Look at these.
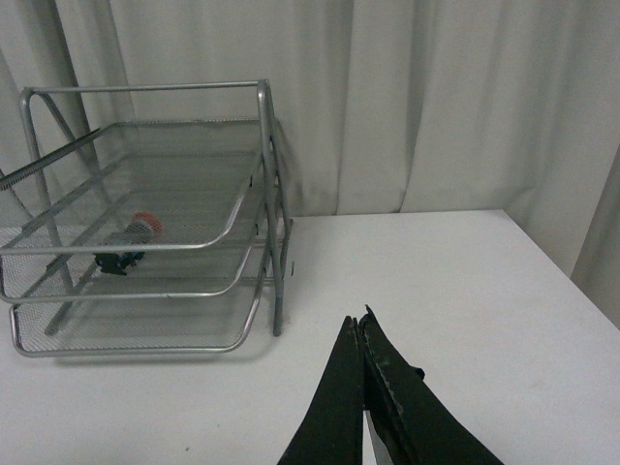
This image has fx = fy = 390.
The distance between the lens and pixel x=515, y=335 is 44.6 centimeters.
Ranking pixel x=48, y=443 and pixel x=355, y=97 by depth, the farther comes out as pixel x=355, y=97.
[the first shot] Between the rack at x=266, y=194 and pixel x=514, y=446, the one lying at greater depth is the rack at x=266, y=194.
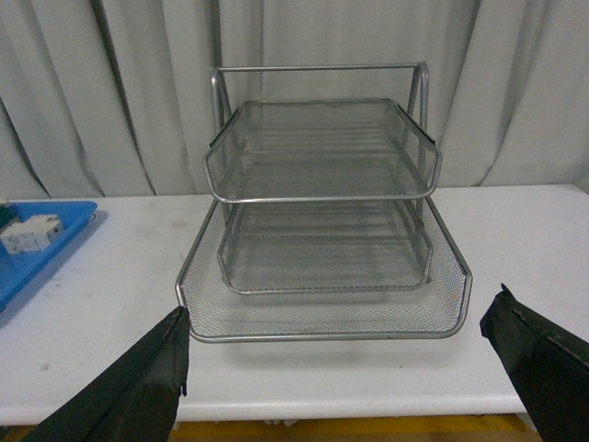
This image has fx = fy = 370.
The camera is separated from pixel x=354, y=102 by 62.9 centimeters.
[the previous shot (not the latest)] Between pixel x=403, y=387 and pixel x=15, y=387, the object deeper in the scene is pixel x=15, y=387.
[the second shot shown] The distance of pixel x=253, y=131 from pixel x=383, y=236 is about 29.5 centimeters.
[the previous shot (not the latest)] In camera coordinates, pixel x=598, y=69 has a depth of 54.0 centimeters.
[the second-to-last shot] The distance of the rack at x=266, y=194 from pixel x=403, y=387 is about 38.9 centimeters.
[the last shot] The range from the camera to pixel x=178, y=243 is 60.5 centimeters.
